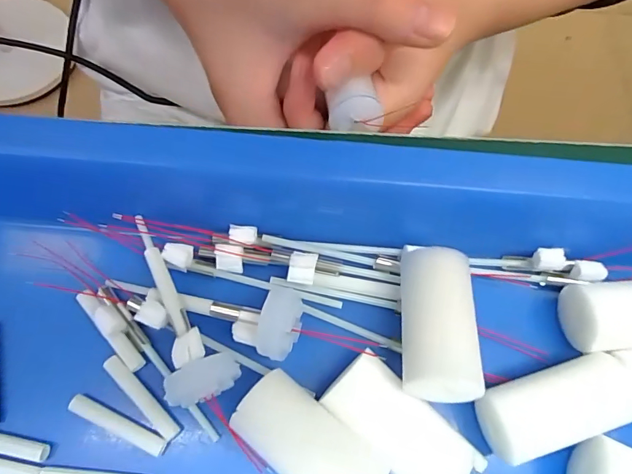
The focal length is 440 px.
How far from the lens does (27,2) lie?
3.638 feet

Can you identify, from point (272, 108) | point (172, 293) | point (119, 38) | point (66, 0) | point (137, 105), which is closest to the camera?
point (172, 293)

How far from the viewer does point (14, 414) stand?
5.01 inches

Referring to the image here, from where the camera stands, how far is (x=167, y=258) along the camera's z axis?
13.6cm

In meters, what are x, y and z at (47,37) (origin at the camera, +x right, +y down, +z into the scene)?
(-0.704, -0.521, 1.152)

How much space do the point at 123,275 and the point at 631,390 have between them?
15.8 centimetres

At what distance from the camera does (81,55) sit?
0.348 meters

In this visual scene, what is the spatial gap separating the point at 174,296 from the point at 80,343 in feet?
0.113

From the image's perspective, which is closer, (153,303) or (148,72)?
(153,303)

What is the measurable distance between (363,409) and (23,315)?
110mm

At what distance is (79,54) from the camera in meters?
0.347

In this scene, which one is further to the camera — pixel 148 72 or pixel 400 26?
pixel 148 72

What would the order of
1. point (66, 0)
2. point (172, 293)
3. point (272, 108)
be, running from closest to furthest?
point (172, 293) → point (272, 108) → point (66, 0)

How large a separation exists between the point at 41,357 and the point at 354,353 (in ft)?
0.318

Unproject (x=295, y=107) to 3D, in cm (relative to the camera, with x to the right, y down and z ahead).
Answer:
(-0.9, -5.3, 18.0)

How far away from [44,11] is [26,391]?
4.413ft

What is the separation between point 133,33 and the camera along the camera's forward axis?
295mm

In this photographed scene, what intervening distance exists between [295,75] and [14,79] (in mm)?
1180

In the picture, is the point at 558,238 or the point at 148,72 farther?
the point at 148,72

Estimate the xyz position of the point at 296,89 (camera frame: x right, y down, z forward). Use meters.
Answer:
(-0.008, -0.059, 0.177)

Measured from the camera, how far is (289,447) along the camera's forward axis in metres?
0.114

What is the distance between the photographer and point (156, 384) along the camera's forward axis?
0.431ft

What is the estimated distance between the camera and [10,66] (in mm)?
1048
